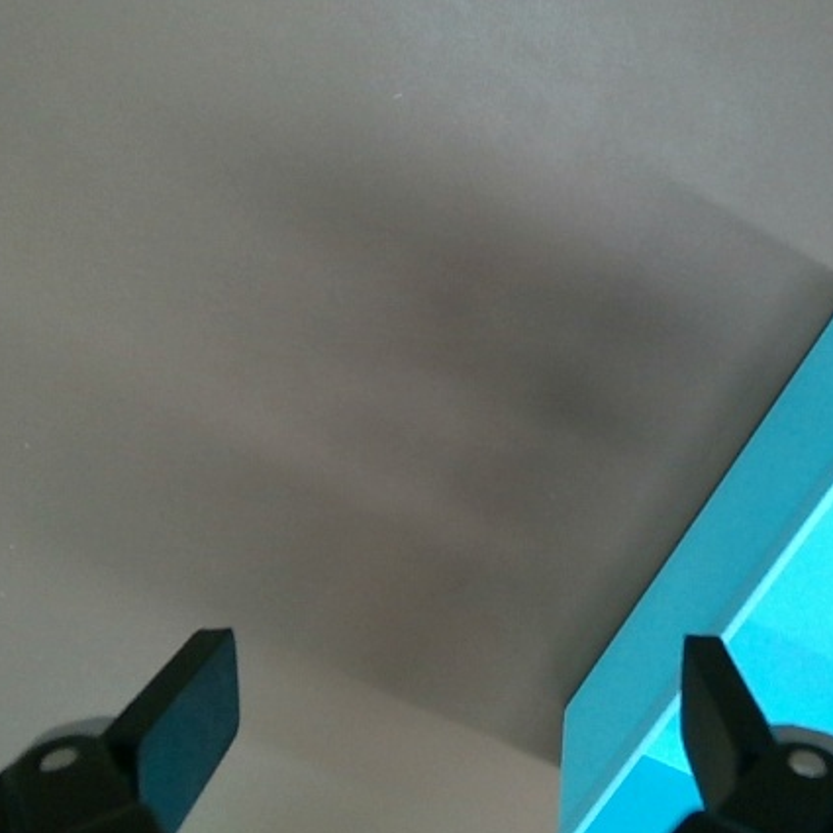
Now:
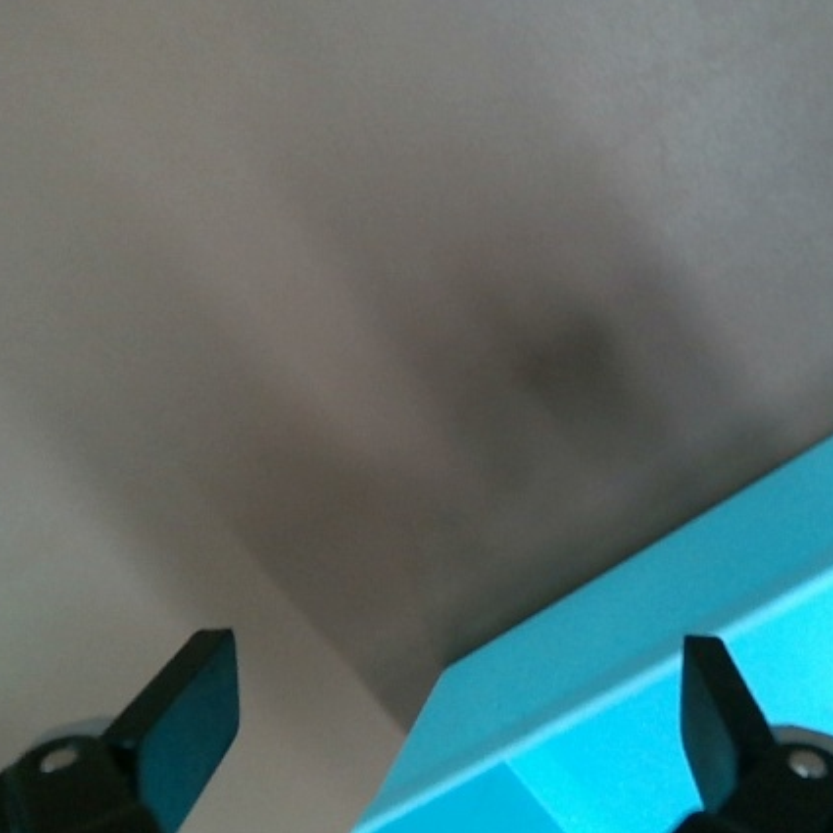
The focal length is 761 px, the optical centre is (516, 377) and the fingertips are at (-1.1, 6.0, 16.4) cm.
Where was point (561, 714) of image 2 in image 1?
[668, 704]
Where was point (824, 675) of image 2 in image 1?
out of view
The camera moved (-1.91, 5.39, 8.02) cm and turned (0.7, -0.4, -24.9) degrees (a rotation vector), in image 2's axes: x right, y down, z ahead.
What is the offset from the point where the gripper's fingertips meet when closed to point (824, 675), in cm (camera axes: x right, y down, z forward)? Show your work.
Match in image 1: out of view, so can't triangulate
Estimated depth ≈ 33.4 cm
Right of the camera = (x - centre x) × depth / focal length = (824 - 516) × 33.4 / 761 = 13.5 cm
Down from the camera = (y - centre y) × depth / focal length = (675 - 377) × 33.4 / 761 = 13.1 cm
Offset = (right, down, depth) - fingertips = (13.5, 13.1, 33.4) - (-1.1, 6.0, 16.4) = (14.6, 7.1, 17.0) cm
Would closing now pinch that exact spot? no
